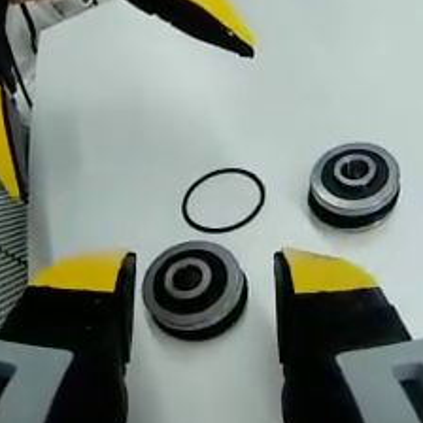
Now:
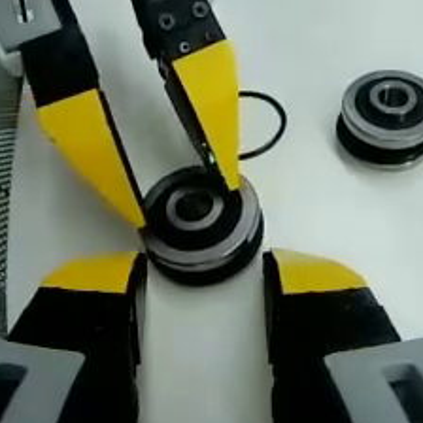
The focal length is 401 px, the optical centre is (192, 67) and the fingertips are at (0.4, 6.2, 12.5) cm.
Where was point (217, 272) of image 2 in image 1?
[211, 329]
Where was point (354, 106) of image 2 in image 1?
[320, 182]
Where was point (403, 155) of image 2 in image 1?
[370, 218]
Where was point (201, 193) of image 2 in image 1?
[192, 266]
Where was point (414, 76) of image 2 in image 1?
[374, 146]
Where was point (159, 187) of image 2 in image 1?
[157, 264]
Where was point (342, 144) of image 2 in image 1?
[314, 214]
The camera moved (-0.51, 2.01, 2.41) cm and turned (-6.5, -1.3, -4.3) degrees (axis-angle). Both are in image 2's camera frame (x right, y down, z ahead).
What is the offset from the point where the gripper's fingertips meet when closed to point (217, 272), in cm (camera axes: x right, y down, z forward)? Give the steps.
Same point in image 1: (211, 329)
Lens distortion: too large to triangulate
Depth by eye ≈ 11.7 cm
Right of the camera ≈ 0.8 cm
Down from the camera ≈ 6.6 cm
From the fingertips = (right, down, depth) - fingertips = (0.8, 6.6, 11.7) - (0.4, 6.2, 12.5) = (0.4, 0.4, -0.8) cm
Between the fingers? yes
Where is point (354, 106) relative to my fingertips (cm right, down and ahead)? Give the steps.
Same point in image 1: (320, 182)
Lens distortion: too large to triangulate
Depth by eye ≈ 15.0 cm
Right of the camera ≈ 6.4 cm
Down from the camera ≈ 1.6 cm
From the fingertips = (right, down, depth) - fingertips = (6.4, 1.6, 15.0) - (0.4, 6.2, 12.5) = (6.0, -4.6, 2.5) cm
Between the fingers? no
